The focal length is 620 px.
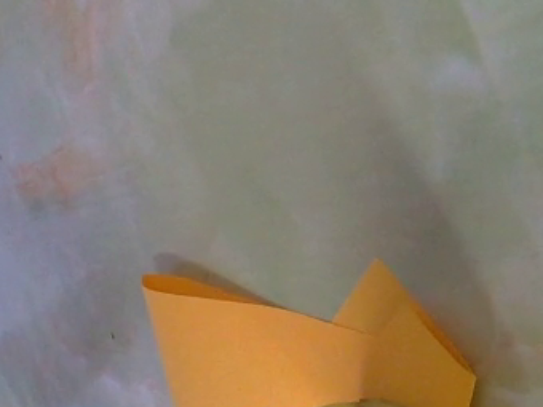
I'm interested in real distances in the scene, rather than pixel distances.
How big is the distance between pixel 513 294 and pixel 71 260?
0.465ft

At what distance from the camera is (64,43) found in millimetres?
141

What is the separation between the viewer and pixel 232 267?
113 mm

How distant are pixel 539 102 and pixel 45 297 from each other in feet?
0.620

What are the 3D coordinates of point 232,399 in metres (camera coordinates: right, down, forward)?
(-0.007, 0.039, 0.125)

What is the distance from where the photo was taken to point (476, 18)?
60mm

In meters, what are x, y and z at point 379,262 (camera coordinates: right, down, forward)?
(0.015, 0.008, 0.082)

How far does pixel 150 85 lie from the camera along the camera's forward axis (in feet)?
0.382

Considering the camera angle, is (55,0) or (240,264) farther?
(55,0)

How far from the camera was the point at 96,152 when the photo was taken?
14.6 cm

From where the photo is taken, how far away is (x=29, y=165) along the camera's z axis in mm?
185

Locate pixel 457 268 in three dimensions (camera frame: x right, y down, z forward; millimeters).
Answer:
(22, 8, 72)

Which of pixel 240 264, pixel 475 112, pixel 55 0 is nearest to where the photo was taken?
pixel 475 112

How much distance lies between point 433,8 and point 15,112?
14.6 cm

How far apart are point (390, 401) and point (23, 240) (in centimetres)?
16.0

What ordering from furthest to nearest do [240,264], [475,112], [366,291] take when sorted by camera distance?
1. [240,264]
2. [366,291]
3. [475,112]

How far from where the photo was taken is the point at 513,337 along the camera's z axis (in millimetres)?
68

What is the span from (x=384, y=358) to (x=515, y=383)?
0.067 ft

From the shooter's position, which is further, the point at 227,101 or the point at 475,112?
the point at 227,101

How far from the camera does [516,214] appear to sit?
63 mm

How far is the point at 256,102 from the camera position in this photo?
0.306 ft

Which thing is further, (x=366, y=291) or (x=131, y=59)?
(x=131, y=59)

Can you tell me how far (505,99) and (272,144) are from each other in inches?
1.59
